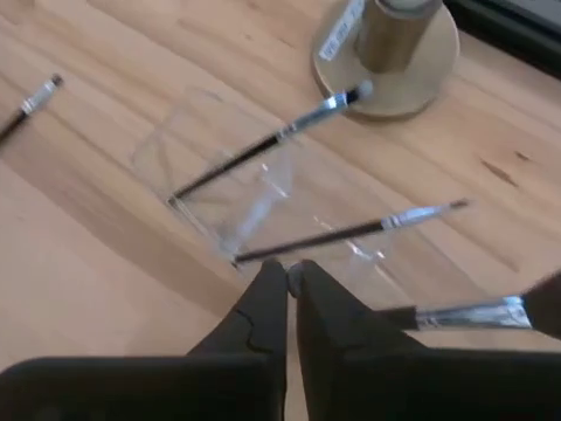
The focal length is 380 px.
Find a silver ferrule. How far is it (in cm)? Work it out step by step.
Position in the image: (35, 101)
Endpoints: (23, 111), (55, 84)
Span in pixels = √((55 − 23)² + (111 − 84)²) = 42 px
Physical span ≈ 3.2 cm
Distance = focal length × physical span ÷ span in pixels = 380 × 3.2 ÷ 42 = 29.0 cm
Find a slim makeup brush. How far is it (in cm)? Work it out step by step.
Position in the image: (365, 88)
Endpoints: (174, 192), (372, 85)
Span in pixels = √((372 − 174)² + (192 − 85)²) = 225 px
Physical span ≈ 15.4 cm
Distance = focal length × physical span ÷ span in pixels = 380 × 15.4 ÷ 225 = 26.0 cm
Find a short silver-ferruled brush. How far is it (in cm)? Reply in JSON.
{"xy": [409, 218], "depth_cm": 25.4}
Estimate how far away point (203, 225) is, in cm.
26.2
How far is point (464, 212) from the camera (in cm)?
25.3
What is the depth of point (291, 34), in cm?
28.8
